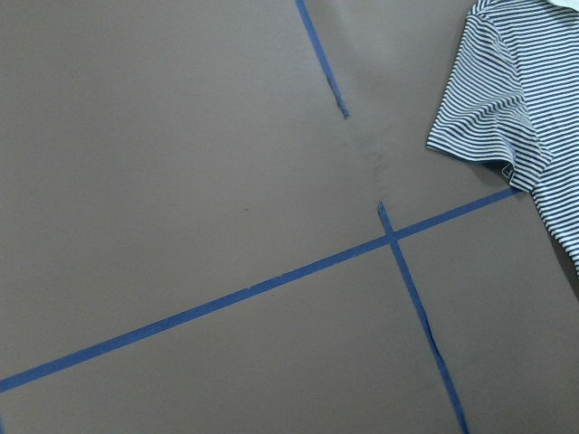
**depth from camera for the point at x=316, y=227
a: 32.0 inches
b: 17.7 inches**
b

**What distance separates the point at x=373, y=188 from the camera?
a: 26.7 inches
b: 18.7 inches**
b

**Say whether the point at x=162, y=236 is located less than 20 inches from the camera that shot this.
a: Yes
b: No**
a

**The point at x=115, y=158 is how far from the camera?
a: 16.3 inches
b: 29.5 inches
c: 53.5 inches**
a

